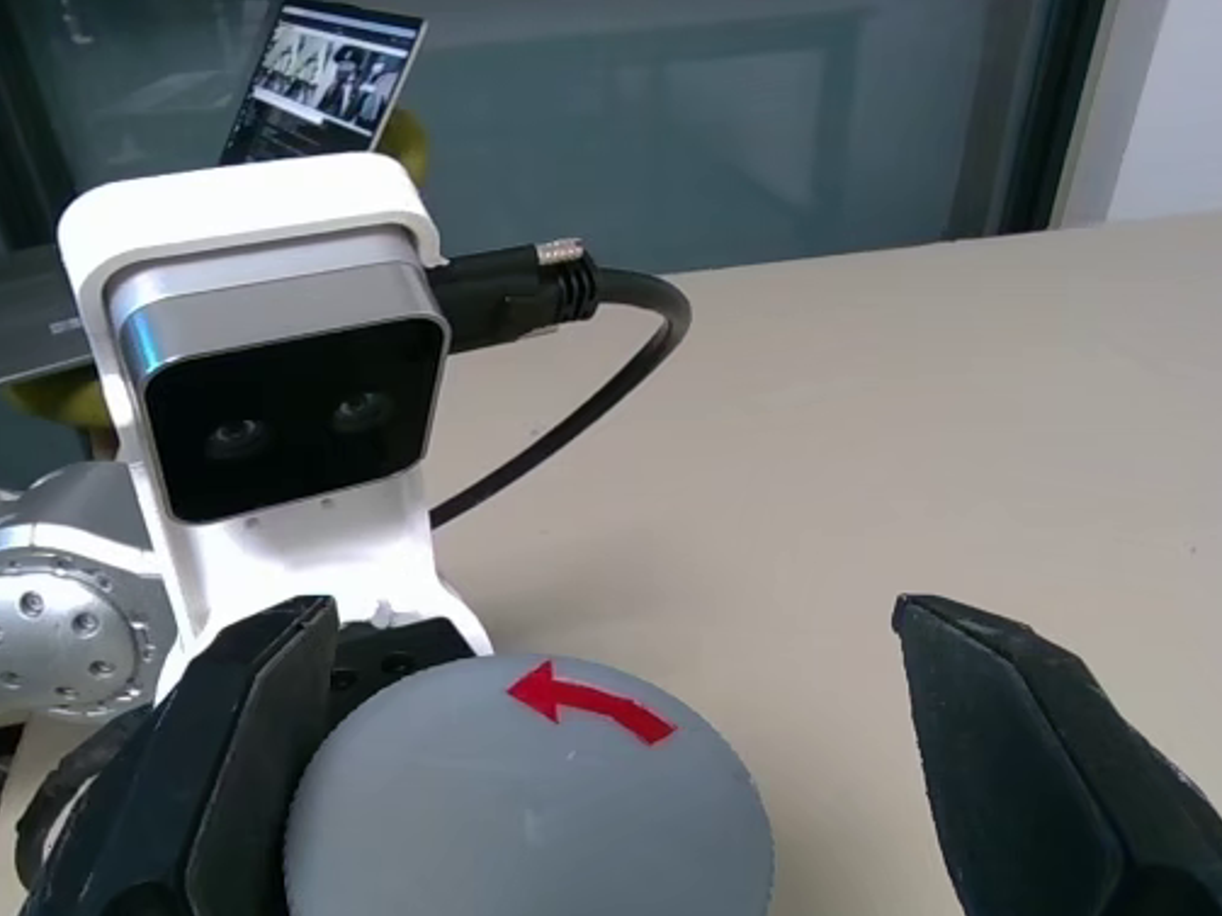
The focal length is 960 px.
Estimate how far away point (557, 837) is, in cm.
9.5
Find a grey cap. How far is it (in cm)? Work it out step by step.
Location: (516, 820)
Edges: (288, 888), (763, 811)
Apparent size = sqrt((763 - 288)^2 + (888 - 811)^2) = 481 px
Real size ≈ 5.0 cm
Depth = focal length * real size / apparent size = 960 * 5.0 / 481 = 10.0 cm
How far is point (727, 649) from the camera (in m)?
0.39
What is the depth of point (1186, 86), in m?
1.27
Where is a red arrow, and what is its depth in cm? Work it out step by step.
Location: (538, 686)
Edges: (524, 678), (659, 740)
Apparent size = sqrt((659 - 524)^2 + (740 - 678)^2) = 149 px
Real size ≈ 1.7 cm
Depth = focal length * real size / apparent size = 960 * 1.7 / 149 = 11.0 cm
